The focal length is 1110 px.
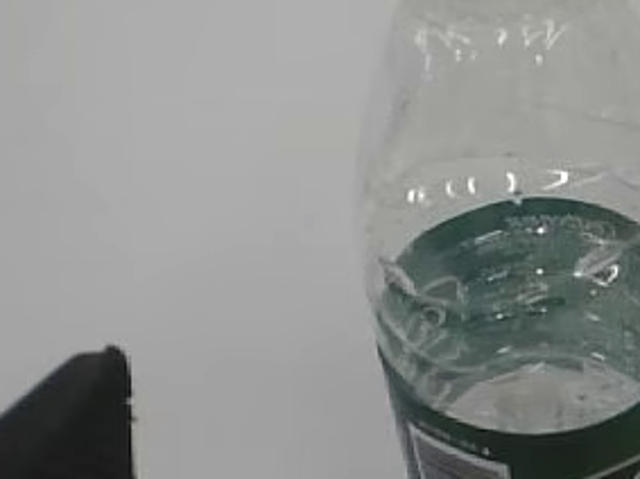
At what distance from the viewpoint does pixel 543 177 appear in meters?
0.175

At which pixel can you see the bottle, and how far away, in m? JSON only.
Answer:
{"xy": [534, 333], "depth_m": 0.181}

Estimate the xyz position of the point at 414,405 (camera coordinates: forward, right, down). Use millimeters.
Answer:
(200, 17, 30)

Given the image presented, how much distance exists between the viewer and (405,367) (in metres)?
0.196

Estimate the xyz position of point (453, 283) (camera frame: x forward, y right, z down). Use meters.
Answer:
(0.183, 0.022, 0.007)

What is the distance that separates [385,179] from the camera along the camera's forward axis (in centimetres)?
18.8

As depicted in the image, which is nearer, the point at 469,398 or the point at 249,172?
the point at 469,398

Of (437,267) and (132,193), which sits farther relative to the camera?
(132,193)

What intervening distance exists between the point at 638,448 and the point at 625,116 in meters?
0.203

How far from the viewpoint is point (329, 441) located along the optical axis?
289 millimetres

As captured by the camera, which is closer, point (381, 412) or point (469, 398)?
point (469, 398)

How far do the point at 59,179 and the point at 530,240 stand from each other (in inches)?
10.07

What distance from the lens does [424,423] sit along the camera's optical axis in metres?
0.200

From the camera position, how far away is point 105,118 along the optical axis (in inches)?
16.79

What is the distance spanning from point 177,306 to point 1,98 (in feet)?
0.518

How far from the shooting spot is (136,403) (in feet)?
1.021

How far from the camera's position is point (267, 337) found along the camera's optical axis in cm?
32.2

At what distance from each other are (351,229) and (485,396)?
0.169m
